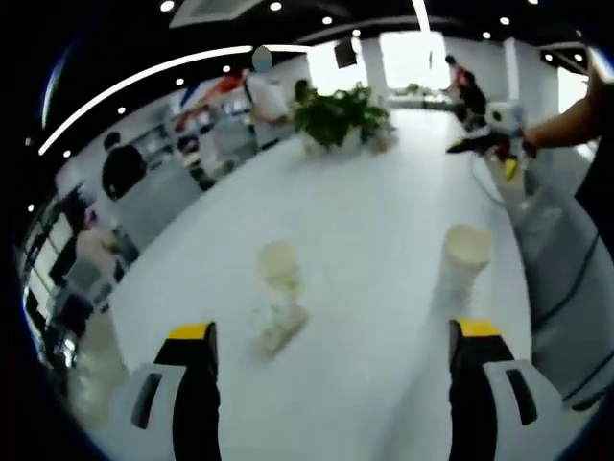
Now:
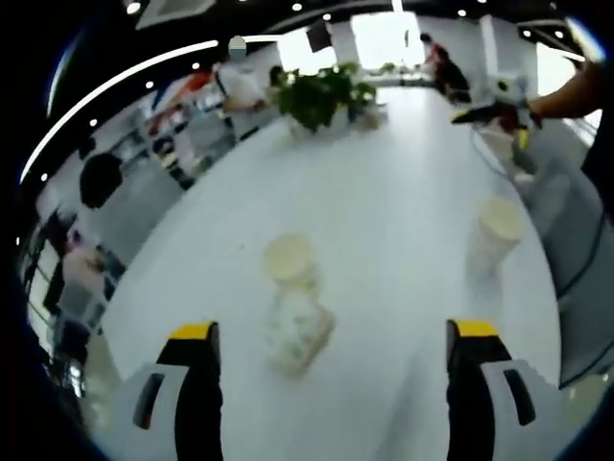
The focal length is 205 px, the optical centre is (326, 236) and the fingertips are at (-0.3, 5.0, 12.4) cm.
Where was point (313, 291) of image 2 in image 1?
[293, 291]
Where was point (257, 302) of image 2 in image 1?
[251, 297]
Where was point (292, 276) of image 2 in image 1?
[275, 275]
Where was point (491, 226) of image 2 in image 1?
[454, 251]
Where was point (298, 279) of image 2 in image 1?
[281, 279]
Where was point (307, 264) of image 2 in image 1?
[289, 267]
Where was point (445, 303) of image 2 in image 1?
[417, 318]
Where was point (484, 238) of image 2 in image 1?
[448, 262]
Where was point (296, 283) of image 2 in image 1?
[279, 282]
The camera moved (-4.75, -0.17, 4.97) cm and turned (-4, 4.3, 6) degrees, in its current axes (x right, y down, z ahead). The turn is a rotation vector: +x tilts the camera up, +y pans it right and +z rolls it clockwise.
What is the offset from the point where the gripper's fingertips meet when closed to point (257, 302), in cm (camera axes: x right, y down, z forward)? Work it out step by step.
Same point in image 1: (251, 297)
Lens distortion: too large to triangulate
Estimated depth ≈ 30.6 cm
Right of the camera ≈ -11.2 cm
Down from the camera ≈ 10.6 cm
Offset = (right, down, depth) - fingertips = (-11.2, 10.6, 30.6) - (-0.3, 5.0, 12.4) = (-10.9, 5.6, 18.2) cm
Is that point where the fingertips would close? no
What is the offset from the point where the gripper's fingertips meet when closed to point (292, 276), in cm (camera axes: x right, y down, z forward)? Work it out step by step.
Same point in image 1: (275, 275)
Lens distortion: small
Without the rotation = (275, 275) rotated by (4, -4.3, -6) degrees = (263, 267)
Parallax in x = 263 - 292 = -29 px
Pixels from centre = 263 - 326 = -63 px
Depth = (focal length · move right - pixels from centre · move ahead) / parallax = (205 · (-4.75) - (-63) · 4.97) / (-29) = (-973.75 - (-313.11)) / (-29) = -660.64 / (-29) = 22.8 cm
Right of the camera ≈ -4.0 cm
Down from the camera ≈ 4.5 cm
Offset = (right, down, depth) - fingertips = (-4.0, 4.5, 22.8) - (-0.3, 5.0, 12.4) = (-3.7, -0.5, 10.4) cm
Is that point where the fingertips would close? no
